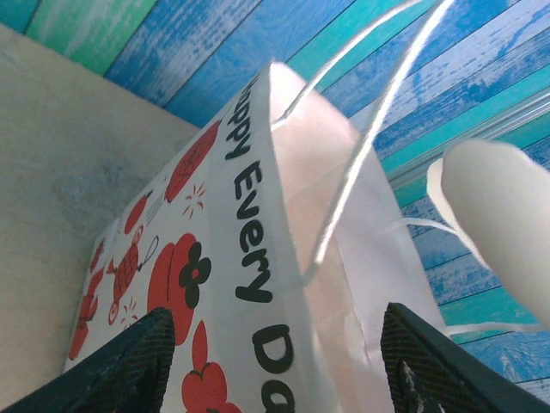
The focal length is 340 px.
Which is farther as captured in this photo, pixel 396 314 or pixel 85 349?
pixel 85 349

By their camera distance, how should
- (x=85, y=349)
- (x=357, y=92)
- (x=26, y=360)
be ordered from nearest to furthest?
(x=85, y=349), (x=26, y=360), (x=357, y=92)

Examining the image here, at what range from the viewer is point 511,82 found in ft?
2.121

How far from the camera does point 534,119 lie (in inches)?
27.32

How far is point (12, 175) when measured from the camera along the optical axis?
1.011 ft

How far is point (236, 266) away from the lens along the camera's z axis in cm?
13.9

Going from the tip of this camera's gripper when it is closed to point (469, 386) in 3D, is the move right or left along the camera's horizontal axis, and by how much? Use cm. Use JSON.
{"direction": "right", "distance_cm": 3.1}

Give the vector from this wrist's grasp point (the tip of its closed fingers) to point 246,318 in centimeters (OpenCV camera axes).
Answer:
(-1.2, 0.9, 3.1)

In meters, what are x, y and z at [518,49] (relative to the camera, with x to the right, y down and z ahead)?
(0.424, -0.275, 0.580)

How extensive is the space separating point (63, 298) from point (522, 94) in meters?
0.856

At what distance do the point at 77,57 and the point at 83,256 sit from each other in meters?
0.281

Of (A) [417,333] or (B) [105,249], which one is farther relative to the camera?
(B) [105,249]

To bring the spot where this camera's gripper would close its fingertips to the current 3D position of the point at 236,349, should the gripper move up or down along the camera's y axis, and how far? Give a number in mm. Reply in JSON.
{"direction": "down", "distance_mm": 20}

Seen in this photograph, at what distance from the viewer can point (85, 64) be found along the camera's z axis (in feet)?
1.469

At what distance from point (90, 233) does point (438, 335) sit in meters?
0.350

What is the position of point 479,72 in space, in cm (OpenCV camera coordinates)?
(37.3, -24.7, 61.0)

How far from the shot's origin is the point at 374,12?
0.473 m

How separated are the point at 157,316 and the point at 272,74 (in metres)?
0.143

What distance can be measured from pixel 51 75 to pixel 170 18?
15.8 centimetres

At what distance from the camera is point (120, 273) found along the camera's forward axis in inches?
8.94

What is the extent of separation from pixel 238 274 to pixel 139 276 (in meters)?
0.093

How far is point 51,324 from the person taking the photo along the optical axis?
0.915 ft

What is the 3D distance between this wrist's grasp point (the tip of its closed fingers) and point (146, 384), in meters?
0.037

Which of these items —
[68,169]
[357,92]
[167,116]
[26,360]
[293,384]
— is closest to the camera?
[293,384]

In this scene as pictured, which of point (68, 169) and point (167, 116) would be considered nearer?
point (68, 169)

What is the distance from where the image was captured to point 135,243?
0.742 feet

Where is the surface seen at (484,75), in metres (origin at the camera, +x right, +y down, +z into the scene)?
(0.386, -0.244, 0.617)
